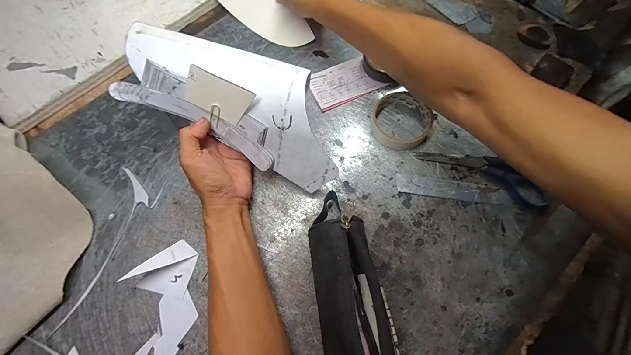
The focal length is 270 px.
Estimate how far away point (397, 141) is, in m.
0.367
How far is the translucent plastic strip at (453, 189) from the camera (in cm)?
35.3
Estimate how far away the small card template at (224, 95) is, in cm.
29.2
